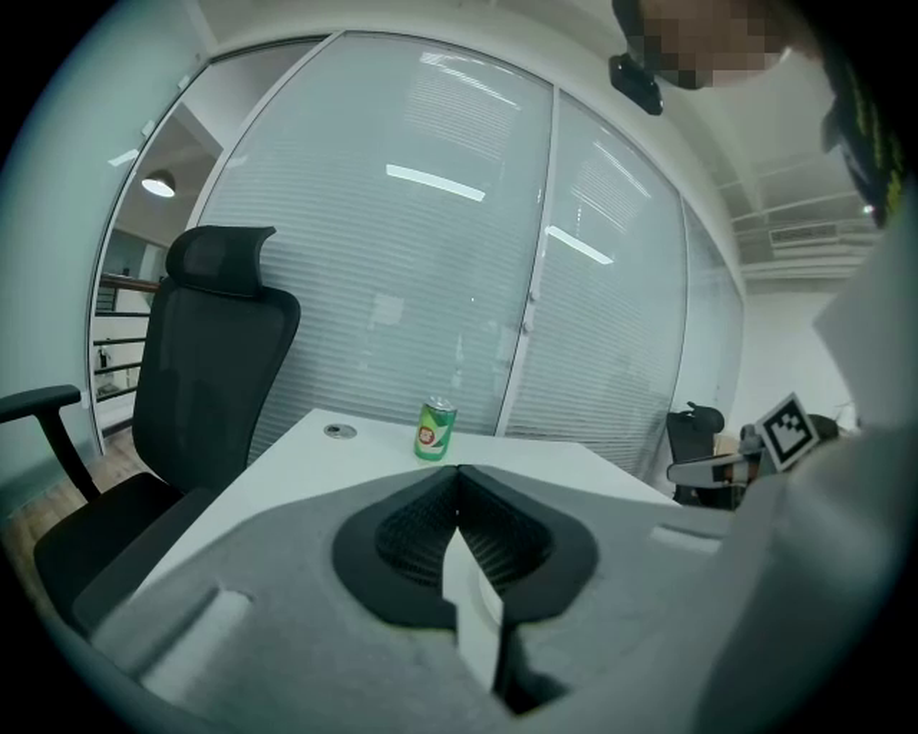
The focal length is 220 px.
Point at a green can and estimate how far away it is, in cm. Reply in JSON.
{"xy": [435, 429], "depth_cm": 37.1}
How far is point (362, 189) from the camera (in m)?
0.467
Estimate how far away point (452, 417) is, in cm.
38.2
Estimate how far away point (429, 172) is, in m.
0.503
